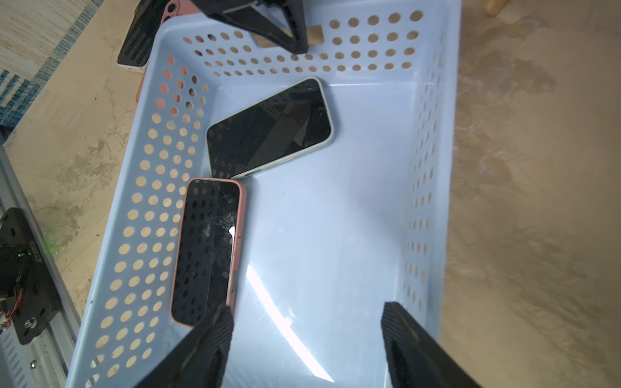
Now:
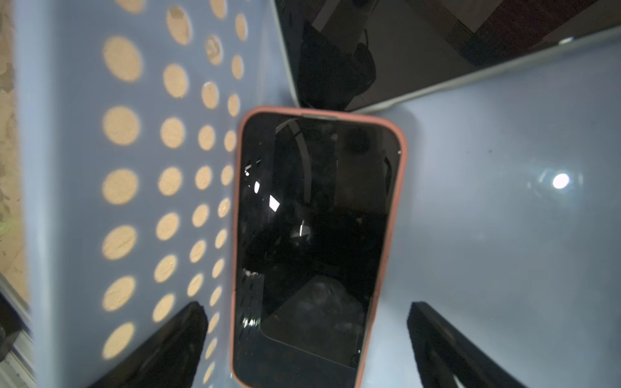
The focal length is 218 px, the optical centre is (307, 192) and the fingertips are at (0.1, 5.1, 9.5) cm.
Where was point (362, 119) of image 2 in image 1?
[227, 180]
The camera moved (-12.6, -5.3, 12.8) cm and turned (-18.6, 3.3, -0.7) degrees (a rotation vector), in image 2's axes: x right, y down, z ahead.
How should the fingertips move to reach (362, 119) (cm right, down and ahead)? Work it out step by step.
Same point in image 1: (227, 180)
Lens distortion: small
Corrected for the turn = (227, 180) rotated by (18.6, -3.3, 0.7) degrees = (206, 103)
Parallax in x = 206 - 362 = -156 px
Pixels from centre = 206 - 307 = -101 px
Depth = (focal length × move right - pixels from centre × move ahead) / parallax = (218 × (-12.6) - (-101) × 12.8) / (-156) = (-2746.8 - (-1292.8)) / (-156) = -1454 / (-156) = 9.3 cm
Right of the camera ≈ 2.4 cm
Down from the camera ≈ -2.9 cm
From the fingertips = (right, down, depth) - fingertips = (2.4, -2.9, 9.3) - (0.1, 5.1, 9.5) = (2.3, -8.0, -0.2) cm
Would closing now pinch that exact spot? no
